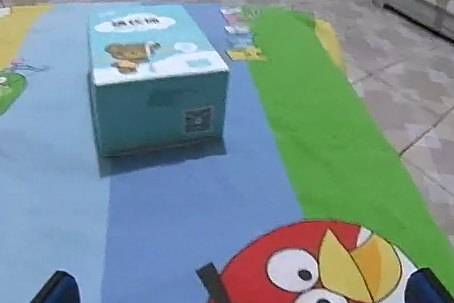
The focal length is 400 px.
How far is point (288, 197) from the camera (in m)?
0.202
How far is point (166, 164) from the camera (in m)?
0.210
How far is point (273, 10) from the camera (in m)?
0.391
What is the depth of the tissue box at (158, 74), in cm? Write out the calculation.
True span: about 7.0 cm
Opposite edges: (90, 83), (227, 65)
Span in the image = sqrt((227 - 90)^2 + (83 - 65)^2) = 138 px
Depth = focal length * true span / span in the image = 400 * 7.0 / 138 = 20.3 cm
